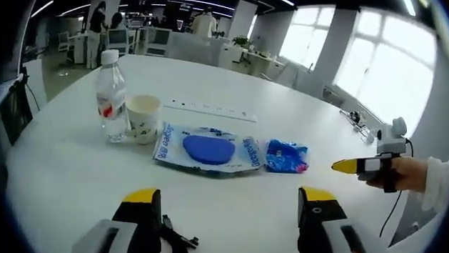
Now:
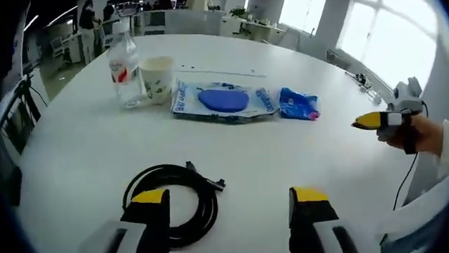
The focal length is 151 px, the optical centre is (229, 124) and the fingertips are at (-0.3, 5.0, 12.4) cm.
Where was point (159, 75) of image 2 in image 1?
[144, 118]
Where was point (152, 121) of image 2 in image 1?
[133, 165]
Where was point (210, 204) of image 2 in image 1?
out of view
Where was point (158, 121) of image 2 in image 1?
[139, 166]
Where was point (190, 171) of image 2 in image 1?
[166, 226]
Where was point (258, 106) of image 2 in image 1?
[244, 158]
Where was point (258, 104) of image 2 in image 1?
[243, 157]
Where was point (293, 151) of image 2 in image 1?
[274, 209]
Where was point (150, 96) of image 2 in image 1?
[135, 135]
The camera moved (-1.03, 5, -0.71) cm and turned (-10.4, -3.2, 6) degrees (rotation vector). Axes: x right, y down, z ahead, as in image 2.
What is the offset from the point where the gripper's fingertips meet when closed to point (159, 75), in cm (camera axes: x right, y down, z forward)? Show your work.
Match in image 1: (144, 118)
Lens distortion: too large to triangulate
Depth ≈ 23.9 cm
Right of the camera ≈ -12.5 cm
Down from the camera ≈ -8.7 cm
From the fingertips = (right, down, depth) - fingertips = (-12.5, -8.7, 23.9) - (-0.3, 5.0, 12.4) = (-12.2, -13.7, 11.5) cm
Is that point where the fingertips would close? no
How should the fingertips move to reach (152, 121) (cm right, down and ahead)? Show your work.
Match in image 1: (133, 165)
Lens distortion: too large to triangulate
Depth ≈ 25.0 cm
Right of the camera ≈ -14.1 cm
Down from the camera ≈ -0.4 cm
From the fingertips = (right, down, depth) - fingertips = (-14.1, -0.4, 25.0) - (-0.3, 5.0, 12.4) = (-13.8, -5.4, 12.6) cm
Is that point where the fingertips would close? no
